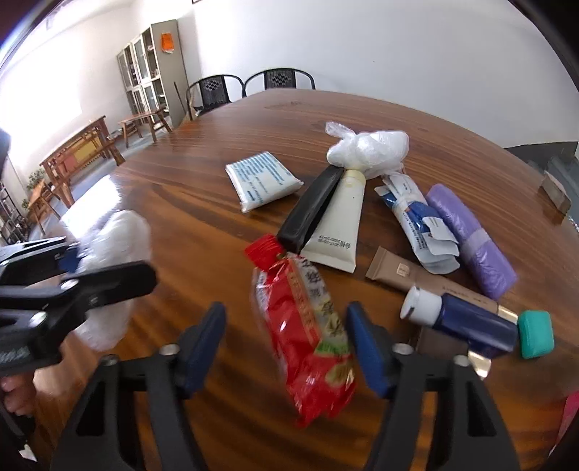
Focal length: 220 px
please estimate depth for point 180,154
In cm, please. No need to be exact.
30 centimetres
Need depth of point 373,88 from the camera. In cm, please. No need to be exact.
130 centimetres
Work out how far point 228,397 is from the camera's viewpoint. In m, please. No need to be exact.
0.10 metres
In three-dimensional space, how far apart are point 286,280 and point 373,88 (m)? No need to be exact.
1.85 metres
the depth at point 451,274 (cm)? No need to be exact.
13 centimetres
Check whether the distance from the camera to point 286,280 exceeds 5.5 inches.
no
